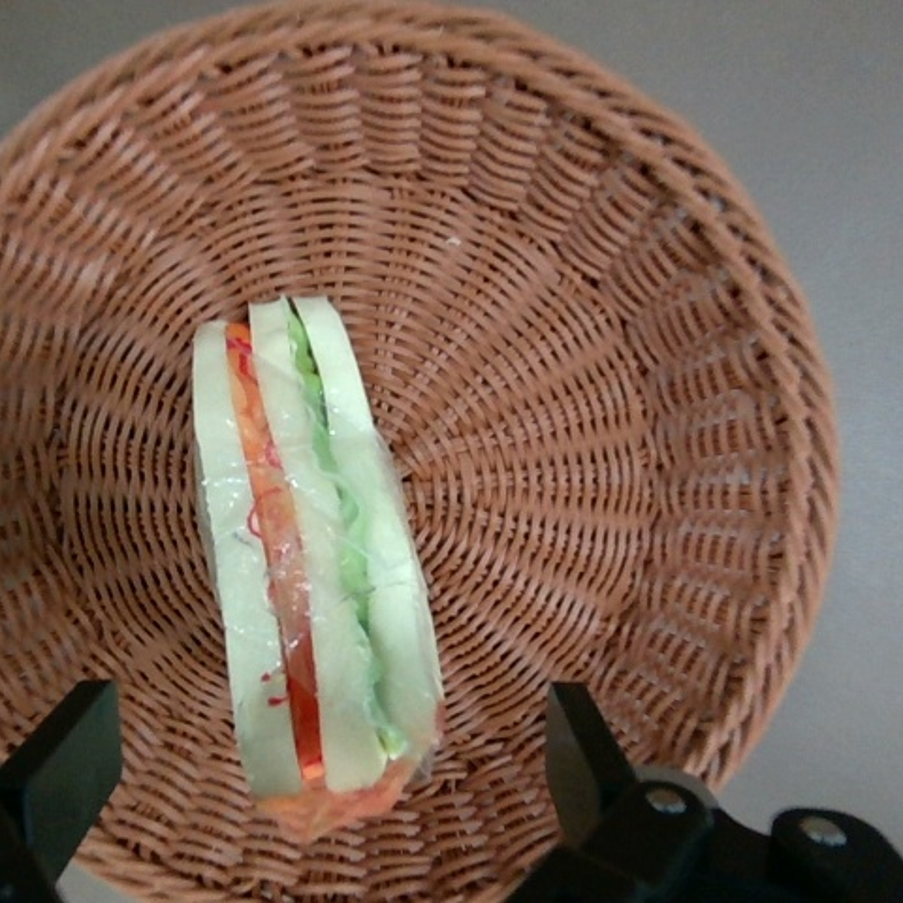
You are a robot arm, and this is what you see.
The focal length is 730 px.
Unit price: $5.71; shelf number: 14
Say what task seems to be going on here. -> A gripper seems to be either picking up a wrapped sandwich from a basket or has just placed it there.
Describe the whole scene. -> A wrapped sandwich with orange and green fillings lies in a round, brown woven basket. The basket rests on a plain grey surface. Two dark gripper fingers reach in from the bottom corners of the view.
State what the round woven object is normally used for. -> It is normally used for holding or carrying things such as food.
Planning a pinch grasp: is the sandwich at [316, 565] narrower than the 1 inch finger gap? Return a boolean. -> False
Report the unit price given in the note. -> $5.71
